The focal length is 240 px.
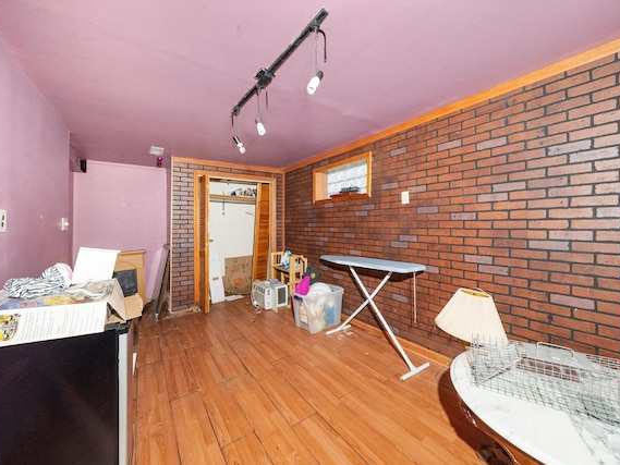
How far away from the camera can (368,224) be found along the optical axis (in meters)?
2.97

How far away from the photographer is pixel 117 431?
43.1 inches

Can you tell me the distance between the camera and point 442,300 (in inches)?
88.0

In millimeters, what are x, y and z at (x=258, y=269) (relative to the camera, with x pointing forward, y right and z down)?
(4492, -952, 707)

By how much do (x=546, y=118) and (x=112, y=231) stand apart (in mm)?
5424

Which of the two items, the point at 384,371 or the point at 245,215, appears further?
the point at 245,215

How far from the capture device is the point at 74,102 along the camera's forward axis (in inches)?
80.2

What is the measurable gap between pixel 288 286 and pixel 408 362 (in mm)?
2188

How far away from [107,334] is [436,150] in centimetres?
273

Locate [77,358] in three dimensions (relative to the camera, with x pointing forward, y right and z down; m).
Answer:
(1.02, -0.97, 0.53)

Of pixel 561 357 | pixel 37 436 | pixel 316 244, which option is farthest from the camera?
pixel 316 244

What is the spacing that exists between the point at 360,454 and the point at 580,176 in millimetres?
2239

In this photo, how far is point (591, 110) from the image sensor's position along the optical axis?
146cm

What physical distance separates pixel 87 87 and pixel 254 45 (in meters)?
1.40

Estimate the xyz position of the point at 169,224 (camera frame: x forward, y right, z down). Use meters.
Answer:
(4.01, -2.33, -0.12)

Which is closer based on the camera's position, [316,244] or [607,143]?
[607,143]

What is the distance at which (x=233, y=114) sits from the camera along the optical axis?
7.32 ft

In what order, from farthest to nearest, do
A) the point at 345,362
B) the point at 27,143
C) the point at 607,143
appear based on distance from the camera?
the point at 345,362, the point at 27,143, the point at 607,143

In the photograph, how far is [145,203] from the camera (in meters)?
4.17

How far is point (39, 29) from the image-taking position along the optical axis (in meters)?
1.29

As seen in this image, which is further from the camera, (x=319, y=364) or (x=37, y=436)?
(x=319, y=364)

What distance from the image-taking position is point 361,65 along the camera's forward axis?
5.15ft

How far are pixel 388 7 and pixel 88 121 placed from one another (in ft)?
9.35
